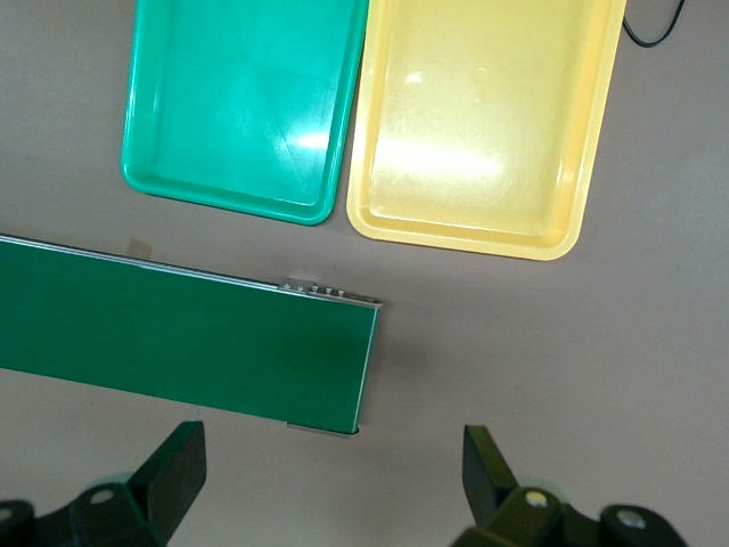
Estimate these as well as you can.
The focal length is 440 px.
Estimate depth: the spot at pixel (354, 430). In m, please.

approximately 0.504 m

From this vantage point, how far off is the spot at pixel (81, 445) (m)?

approximately 0.597 m

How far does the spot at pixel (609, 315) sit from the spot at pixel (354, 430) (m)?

approximately 0.337 m

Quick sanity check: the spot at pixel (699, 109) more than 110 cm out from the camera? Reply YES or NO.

NO

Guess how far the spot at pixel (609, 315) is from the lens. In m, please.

approximately 0.534 m

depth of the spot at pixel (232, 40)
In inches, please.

approximately 19.8 in

